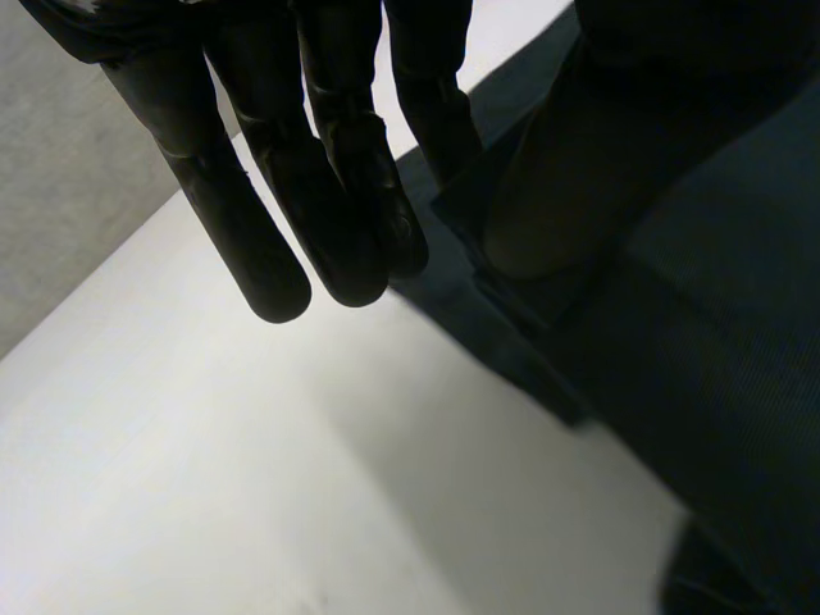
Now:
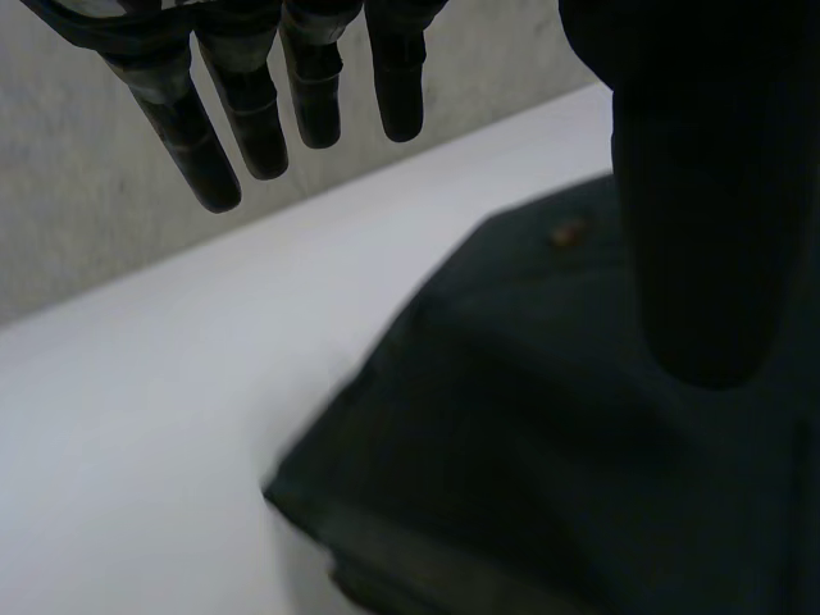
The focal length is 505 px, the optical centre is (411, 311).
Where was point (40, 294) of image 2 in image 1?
[59, 249]
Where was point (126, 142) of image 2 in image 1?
[74, 64]
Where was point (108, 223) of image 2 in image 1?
[93, 158]
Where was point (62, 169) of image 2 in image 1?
[24, 112]
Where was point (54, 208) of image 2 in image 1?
[34, 157]
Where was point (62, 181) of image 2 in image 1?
[29, 125]
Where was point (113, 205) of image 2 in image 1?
[90, 137]
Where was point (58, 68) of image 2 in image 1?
out of view
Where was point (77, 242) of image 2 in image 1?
[72, 187]
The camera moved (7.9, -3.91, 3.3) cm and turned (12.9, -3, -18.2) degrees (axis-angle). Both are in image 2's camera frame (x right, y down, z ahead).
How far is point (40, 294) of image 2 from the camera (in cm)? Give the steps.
In image 1: (59, 249)
Lens distortion: small
Corrected for the turn = (59, 249) rotated by (-12.9, 3, 18.2) degrees = (122, 264)
Parallax in x = 122 − 40 = 82 px
Pixels from centre = 122 − 411 = -289 px
Depth = (focal length × move right − pixels from centre × move ahead) / parallax = (505 × 7.9 − (-289) × 3.3) / 82 = (3989.5 − (-953.7)) / 82 = 4943.2 / 82 = 60.3 cm
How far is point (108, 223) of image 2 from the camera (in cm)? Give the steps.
In image 1: (93, 158)
Lens distortion: small
Corrected for the turn = (93, 158) rotated by (-12.9, 3, 18.2) degrees = (186, 198)
Parallax in x = 186 − 108 = 78 px
Pixels from centre = 186 − 411 = -225 px
Depth = (focal length × move right − pixels from centre × move ahead) / parallax = (505 × 7.9 − (-225) × 3.3) / 78 = (3989.5 − (-742.5)) / 78 = 4732 / 78 = 60.7 cm
